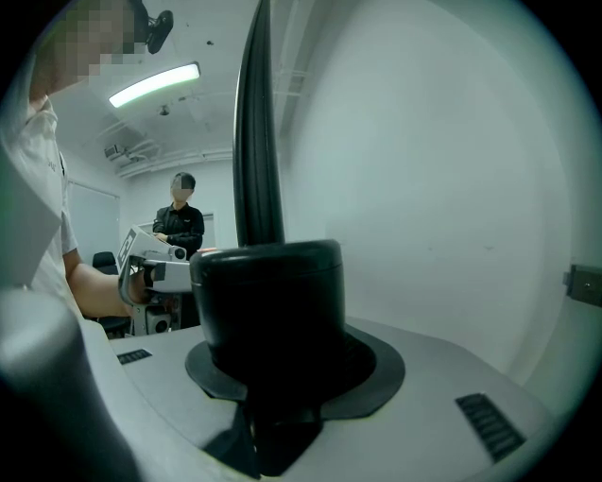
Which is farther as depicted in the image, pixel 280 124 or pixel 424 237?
pixel 280 124

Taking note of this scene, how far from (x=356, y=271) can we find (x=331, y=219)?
20.46 inches

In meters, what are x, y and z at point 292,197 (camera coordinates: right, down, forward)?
(-0.147, -0.766, 2.410)

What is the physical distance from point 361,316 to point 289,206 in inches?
86.46

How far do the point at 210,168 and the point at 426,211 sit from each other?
3.29 m

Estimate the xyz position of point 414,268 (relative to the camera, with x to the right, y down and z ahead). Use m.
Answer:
(0.514, 0.126, 0.542)

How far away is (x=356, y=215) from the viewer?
3.034 feet

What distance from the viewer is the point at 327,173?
4.071 ft

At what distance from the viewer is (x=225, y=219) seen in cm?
249.4

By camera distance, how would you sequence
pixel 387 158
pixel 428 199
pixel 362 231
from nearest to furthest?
pixel 428 199 → pixel 387 158 → pixel 362 231

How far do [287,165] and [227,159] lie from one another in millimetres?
1216

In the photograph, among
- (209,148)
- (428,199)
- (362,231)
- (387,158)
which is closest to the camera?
(428,199)

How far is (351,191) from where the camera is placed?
0.96 meters

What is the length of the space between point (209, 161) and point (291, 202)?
6.324ft

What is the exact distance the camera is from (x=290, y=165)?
2422 mm

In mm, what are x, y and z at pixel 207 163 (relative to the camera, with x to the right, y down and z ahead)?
(-1884, -1580, 2354)

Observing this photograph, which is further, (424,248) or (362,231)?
(362,231)

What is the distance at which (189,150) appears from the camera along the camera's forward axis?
6.535 feet

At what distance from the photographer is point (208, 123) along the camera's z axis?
204.3 centimetres

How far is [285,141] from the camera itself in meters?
2.63

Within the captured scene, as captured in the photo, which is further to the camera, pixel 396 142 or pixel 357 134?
pixel 357 134

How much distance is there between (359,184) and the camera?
2.828 feet

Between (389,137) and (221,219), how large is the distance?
2.74 m
